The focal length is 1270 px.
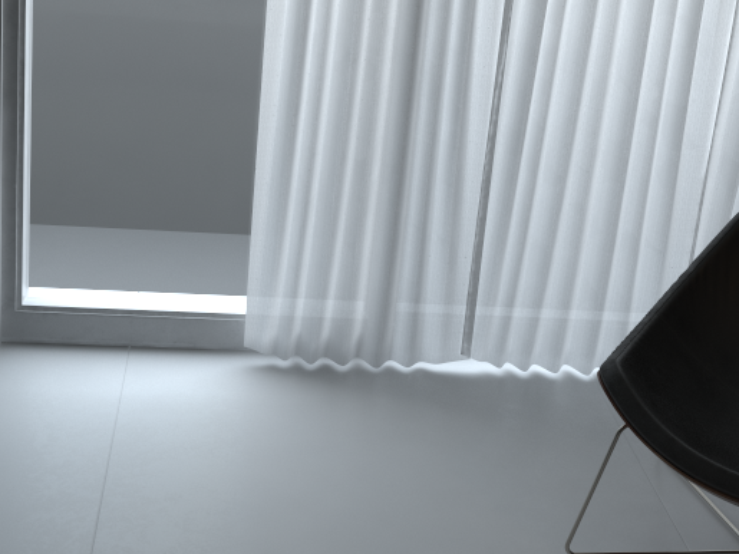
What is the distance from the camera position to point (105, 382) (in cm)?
334

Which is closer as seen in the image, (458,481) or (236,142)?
(458,481)

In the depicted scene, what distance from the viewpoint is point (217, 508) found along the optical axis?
9.36 ft

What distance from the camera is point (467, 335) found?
3.55 m

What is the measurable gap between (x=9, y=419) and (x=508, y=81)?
1.51 metres

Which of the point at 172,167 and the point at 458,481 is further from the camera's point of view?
the point at 172,167

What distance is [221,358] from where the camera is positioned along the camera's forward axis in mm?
3523

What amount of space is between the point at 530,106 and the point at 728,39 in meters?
0.55

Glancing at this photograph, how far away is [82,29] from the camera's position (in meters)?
3.24

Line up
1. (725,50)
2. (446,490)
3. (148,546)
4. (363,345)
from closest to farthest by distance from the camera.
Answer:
1. (148,546)
2. (446,490)
3. (725,50)
4. (363,345)

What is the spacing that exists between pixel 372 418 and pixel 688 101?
1169 mm

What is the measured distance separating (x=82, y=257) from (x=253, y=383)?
584 mm

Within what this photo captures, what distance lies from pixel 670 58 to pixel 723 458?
3.84 feet

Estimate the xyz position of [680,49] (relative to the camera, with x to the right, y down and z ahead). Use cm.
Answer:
(82, -60, 328)

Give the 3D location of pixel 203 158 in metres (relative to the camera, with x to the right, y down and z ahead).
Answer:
(-0.45, -0.32, 3.40)

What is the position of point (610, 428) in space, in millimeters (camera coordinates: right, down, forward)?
(632, 394, 3350)

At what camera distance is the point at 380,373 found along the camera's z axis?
11.6 ft

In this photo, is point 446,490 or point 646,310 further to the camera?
point 646,310

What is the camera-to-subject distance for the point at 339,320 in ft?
11.4

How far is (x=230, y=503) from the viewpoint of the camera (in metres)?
2.88

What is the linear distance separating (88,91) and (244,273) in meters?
0.66

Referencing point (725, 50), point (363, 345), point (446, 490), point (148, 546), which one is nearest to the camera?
point (148, 546)

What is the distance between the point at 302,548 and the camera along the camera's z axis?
2743 mm
